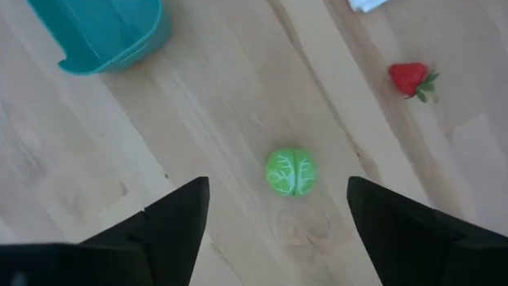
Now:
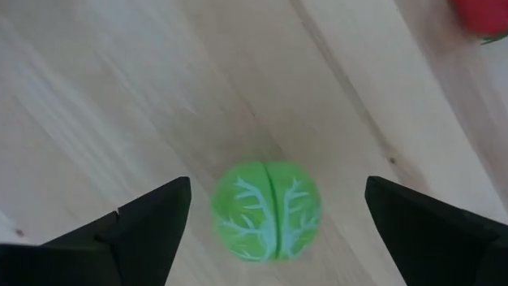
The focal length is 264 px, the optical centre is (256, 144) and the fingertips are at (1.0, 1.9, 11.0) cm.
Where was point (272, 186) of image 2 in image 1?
[294, 158]
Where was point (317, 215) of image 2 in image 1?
[314, 173]
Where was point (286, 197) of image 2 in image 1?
[300, 164]
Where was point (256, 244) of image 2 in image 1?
[286, 184]
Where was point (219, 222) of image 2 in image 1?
[269, 172]
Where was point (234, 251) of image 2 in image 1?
[274, 187]
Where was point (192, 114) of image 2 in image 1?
[257, 123]
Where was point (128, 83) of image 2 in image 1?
[227, 104]
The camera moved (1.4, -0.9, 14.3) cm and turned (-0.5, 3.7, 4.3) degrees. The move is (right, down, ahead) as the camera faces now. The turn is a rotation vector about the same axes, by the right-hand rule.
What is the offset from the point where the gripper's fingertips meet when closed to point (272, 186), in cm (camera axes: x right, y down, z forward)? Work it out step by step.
In image 1: (294, 158)
Lens distortion: small
Corrected for the turn = (294, 158) rotated by (0.5, -3.7, -4.3) degrees = (278, 153)
Shift in y = 153 - 186 = -33 px
Pixels from centre = 153 - 144 = 9 px
Depth = (focal length × move down - pixels from centre × move ahead) / shift = (264 × (-0.9) - 9 × 14.3) / (-33) = (-237.6 - 128.7) / (-33) = -366.3 / (-33) = 11.1 cm
Right of the camera = (x - centre x) × depth / focal length = (272 - 256) × 11.1 / 264 = 0.7 cm
Down from the camera = (y - centre y) × depth / focal length = (186 - 144) × 11.1 / 264 = 1.8 cm
From the fingertips = (right, down, depth) - fingertips = (0.7, 1.8, 11.1) - (1.0, 1.9, 11.0) = (-0.3, -0.1, 0.1) cm
Is that point where the fingertips would close? yes
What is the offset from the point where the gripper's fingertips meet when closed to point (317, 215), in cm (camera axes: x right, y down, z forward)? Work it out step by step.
In image 1: (314, 173)
Lens distortion: small
Corrected for the turn = (314, 173) rotated by (0.5, -3.7, -4.3) degrees = (298, 167)
Shift in y = 167 - 215 = -48 px
Pixels from centre = 167 - 144 = 23 px
Depth = (focal length × move down - pixels from centre × move ahead) / shift = (264 × (-0.9) - 23 × 14.3) / (-48) = (-237.6 - 328.9) / (-48) = -566.5 / (-48) = 11.8 cm
Right of the camera = (x - centre x) × depth / focal length = (317 - 256) × 11.8 / 264 = 2.7 cm
Down from the camera = (y - centre y) × depth / focal length = (215 - 144) × 11.8 / 264 = 3.2 cm
From the fingertips = (right, down, depth) - fingertips = (2.7, 3.2, 11.8) - (1.0, 1.9, 11.0) = (1.7, 1.3, 0.8) cm
Is that point where the fingertips would close? maybe
